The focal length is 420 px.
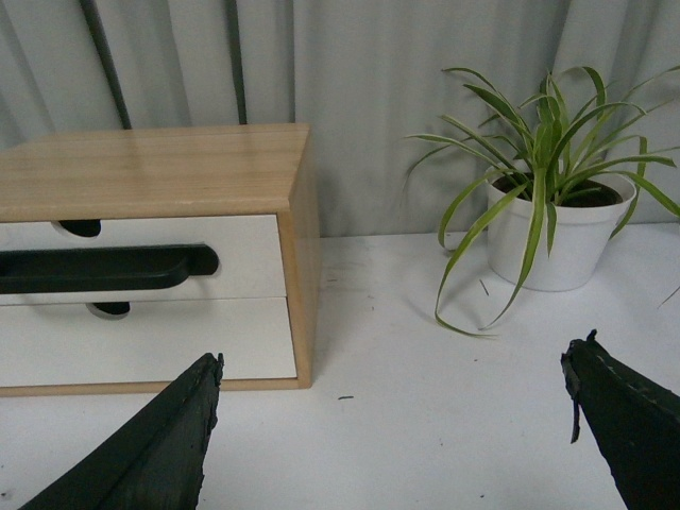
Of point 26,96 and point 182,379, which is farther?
point 26,96

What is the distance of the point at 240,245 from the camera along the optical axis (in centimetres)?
34.3

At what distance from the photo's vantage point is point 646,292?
0.563 m

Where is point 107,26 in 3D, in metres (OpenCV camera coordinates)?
(-0.282, -0.284, 0.508)

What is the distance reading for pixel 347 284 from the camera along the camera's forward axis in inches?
23.96

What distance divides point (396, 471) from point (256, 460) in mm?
122

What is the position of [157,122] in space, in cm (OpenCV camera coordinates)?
(-25.7, -19.3, 59.1)

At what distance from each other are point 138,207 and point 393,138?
1.336 feet

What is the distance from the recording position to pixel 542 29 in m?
0.555

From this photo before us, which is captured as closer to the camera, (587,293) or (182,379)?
(182,379)

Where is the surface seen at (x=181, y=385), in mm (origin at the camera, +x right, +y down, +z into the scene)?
(-33, 26, 88)

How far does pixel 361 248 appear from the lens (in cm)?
69.8

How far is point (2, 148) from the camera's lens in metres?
0.594

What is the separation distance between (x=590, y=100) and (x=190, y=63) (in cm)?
53.5

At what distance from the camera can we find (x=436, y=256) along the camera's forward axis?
66.3cm

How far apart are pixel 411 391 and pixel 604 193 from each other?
36.4 cm

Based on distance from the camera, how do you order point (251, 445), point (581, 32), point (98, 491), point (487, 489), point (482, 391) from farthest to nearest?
point (581, 32), point (482, 391), point (251, 445), point (487, 489), point (98, 491)

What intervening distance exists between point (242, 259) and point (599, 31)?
20.97 inches

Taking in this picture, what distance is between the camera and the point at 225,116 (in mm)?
580

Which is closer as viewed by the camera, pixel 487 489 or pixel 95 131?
pixel 487 489

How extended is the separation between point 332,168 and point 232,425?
40.4 cm

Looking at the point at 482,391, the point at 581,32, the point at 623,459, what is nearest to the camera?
the point at 623,459

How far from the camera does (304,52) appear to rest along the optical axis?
0.544 metres
